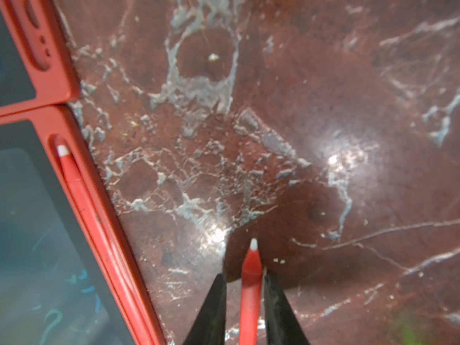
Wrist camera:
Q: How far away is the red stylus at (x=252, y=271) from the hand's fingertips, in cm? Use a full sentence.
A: Right now, the red stylus at (x=252, y=271) is 1.2 cm from the gripper tips.
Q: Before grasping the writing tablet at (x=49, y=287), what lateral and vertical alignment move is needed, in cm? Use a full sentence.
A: Before approaching the writing tablet at (x=49, y=287), the arm must first move 11.1 cm to the left and 2.1 cm down.
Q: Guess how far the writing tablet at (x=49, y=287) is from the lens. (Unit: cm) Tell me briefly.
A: The depth of the writing tablet at (x=49, y=287) is 11.6 cm.
